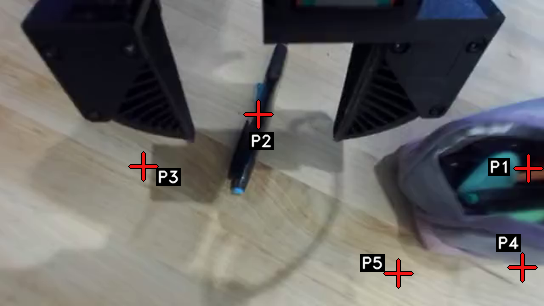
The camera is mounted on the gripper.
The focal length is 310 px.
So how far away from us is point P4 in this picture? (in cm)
23.3

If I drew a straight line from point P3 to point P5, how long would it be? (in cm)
19.5

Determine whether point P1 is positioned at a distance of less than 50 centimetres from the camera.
yes

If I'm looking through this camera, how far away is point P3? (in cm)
21.8

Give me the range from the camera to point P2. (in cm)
23.6

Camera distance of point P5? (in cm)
21.9

